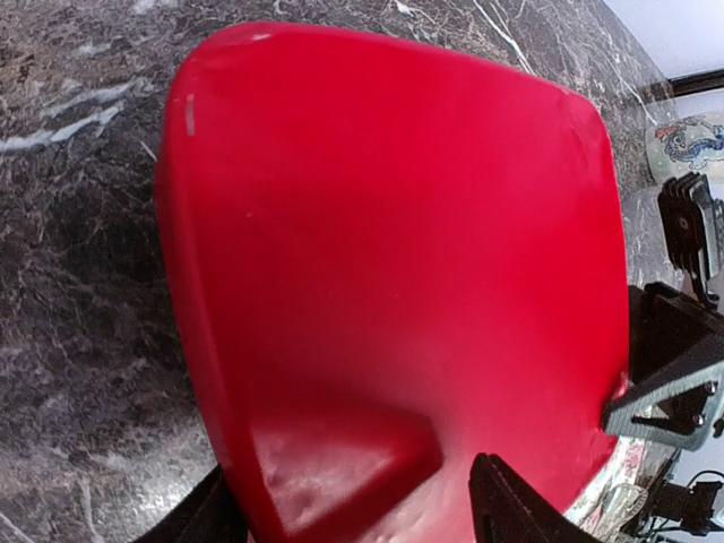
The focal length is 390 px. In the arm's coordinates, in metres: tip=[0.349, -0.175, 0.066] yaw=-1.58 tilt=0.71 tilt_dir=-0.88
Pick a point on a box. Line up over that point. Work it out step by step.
Box: pixel (396, 250)
Where the gripper would land: (361, 478)
Error right in the picture: about 0.005 m
Error up in the picture: about 0.059 m
Picture right, in the arm's axes = (cos(yaw), sin(yaw)) = (cos(-1.58), sin(-1.58)) = (-0.009, -1.000)
Picture up, in the arm's axes = (-sin(yaw), cos(yaw)) = (1.000, -0.009)
Move = error right * picture right + error up * picture up = 0.005 * (-0.009, -1.000) + 0.059 * (1.000, -0.009) = (0.059, -0.006) m
Target = tip + move = (0.349, -0.175) + (0.059, -0.006) = (0.408, -0.181) m
Distance to move = sqrt(0.059^2 + (-0.006)^2) = 0.059 m
Lined up before the move (within 0.02 m)? 0.059 >= 0.02, so no
